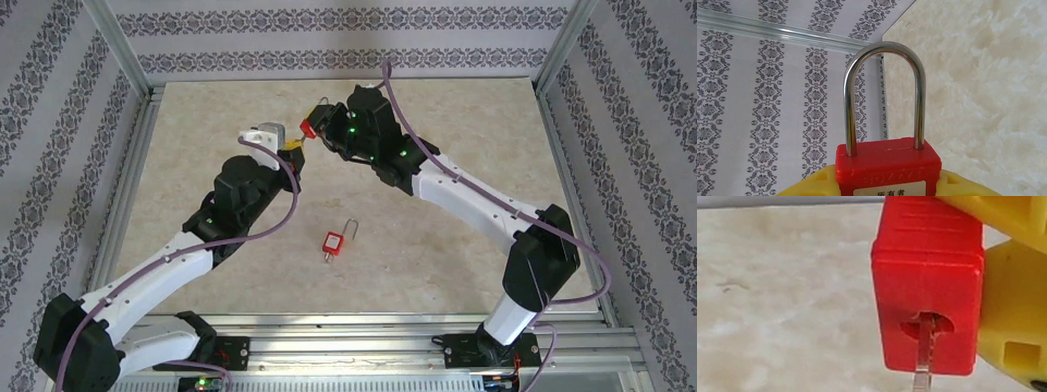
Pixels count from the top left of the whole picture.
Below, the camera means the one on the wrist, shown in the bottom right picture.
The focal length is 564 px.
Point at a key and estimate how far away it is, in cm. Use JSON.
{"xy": [922, 374], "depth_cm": 10.3}
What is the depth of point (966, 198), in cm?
10.4
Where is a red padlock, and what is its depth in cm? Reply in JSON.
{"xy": [926, 283], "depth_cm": 10.5}
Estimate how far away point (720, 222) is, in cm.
56.1
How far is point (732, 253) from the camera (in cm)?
52.8
